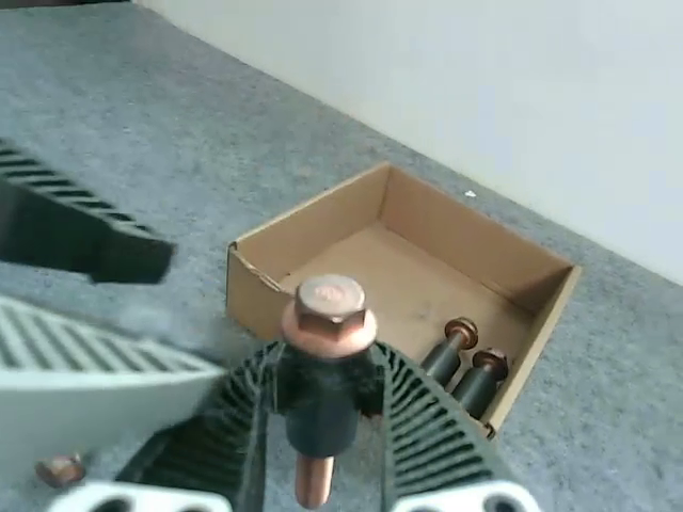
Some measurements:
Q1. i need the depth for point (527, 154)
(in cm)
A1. I'd say 44.9cm.

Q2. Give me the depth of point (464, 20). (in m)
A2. Somewhere near 0.432m.

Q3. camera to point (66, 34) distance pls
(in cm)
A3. It's 54.0cm away.

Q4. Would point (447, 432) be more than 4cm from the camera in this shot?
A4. yes

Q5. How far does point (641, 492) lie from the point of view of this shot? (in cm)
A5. Looks like 24.7cm.

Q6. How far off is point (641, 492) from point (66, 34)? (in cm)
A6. Best guess: 66.7cm.

